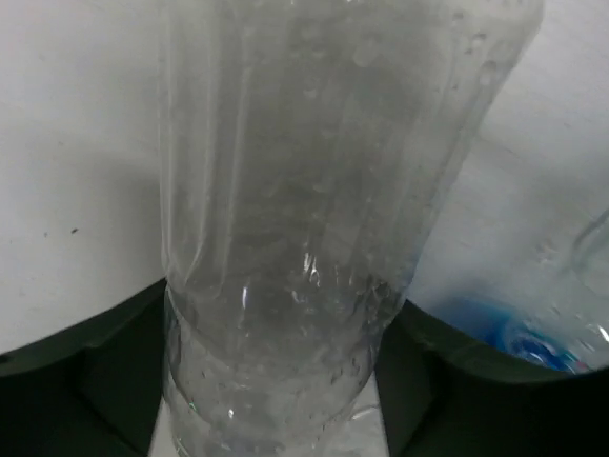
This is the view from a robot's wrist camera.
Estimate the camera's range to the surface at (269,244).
Roughly 14 cm from the viewpoint.
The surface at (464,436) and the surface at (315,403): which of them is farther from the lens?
I'd go with the surface at (315,403).
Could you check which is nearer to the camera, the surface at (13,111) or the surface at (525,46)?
That would be the surface at (525,46).
